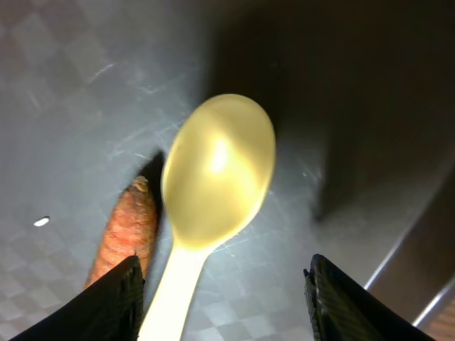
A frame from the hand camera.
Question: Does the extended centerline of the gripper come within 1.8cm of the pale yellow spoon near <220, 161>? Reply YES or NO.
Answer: NO

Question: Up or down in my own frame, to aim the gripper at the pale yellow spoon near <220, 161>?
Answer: up

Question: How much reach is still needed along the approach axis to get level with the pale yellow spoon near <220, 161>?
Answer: around 0.6cm

